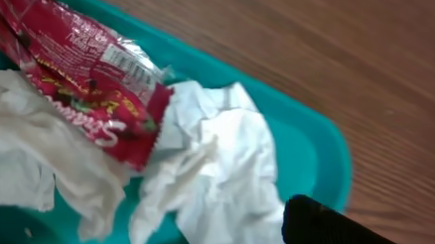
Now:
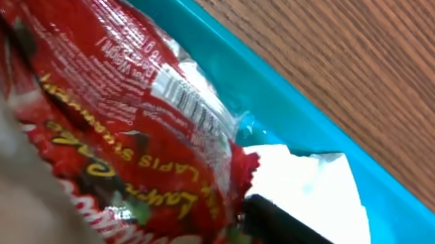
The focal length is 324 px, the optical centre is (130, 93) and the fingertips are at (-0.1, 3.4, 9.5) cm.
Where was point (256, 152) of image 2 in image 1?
[174, 86]
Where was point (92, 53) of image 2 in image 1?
[64, 43]
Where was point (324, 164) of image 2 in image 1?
[228, 90]
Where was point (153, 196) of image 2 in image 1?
[94, 103]
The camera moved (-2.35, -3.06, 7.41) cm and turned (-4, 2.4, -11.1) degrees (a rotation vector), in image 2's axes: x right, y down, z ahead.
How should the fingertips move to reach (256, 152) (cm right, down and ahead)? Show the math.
Match in image 1: (174, 86)
Lens distortion: small
With the camera's turn undone = (174, 86) rotated by (4, -2.4, 11.1) degrees = (163, 71)
Shift in x = 163 − 256 = -93 px
Pixels from centre = 163 − 130 = 33 px
Depth = (focal length × move right − pixels from centre × move ahead) / shift = (324 × (-2.35) − 33 × 7.41) / (-93) = (-761.4 − 244.53) / (-93) = -1005.93 / (-93) = 10.8 cm
Right of the camera = (x − centre x) × depth / focal length = (256 − 130) × 10.8 / 324 = 4.2 cm
Down from the camera = (y − centre y) × depth / focal length = (152 − 93) × 10.8 / 324 = 2.0 cm
Offset = (right, down, depth) − fingertips = (4.2, 2.0, 10.8) − (-0.1, 3.4, 9.5) = (4.3, -1.4, 1.3) cm
Is that point where the fingertips would close? no
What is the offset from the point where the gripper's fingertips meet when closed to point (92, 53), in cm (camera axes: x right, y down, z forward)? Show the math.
Match in image 1: (64, 43)
Lens distortion: small
With the camera's turn undone = (64, 43) rotated by (4, -2.4, 11.1) degrees = (62, 6)
Shift in y = 6 − 53 = -47 px
Pixels from centre = 6 − 93 = -87 px
Depth = (focal length × move down − pixels from centre × move ahead) / shift = (324 × (-3.06) − (-87) × 7.41) / (-47) = (-991.44 − (-644.67)) / (-47) = -346.77 / (-47) = 7.4 cm
Right of the camera = (x − centre x) × depth / focal length = (92 − 130) × 7.4 / 324 = -0.9 cm
Down from the camera = (y − centre y) × depth / focal length = (53 − 93) × 7.4 / 324 = -0.9 cm
Offset = (right, down, depth) − fingertips = (-0.9, -0.9, 7.4) − (-0.1, 3.4, 9.5) = (-0.8, -4.3, -2.1) cm
Is that point where the fingertips would close? no
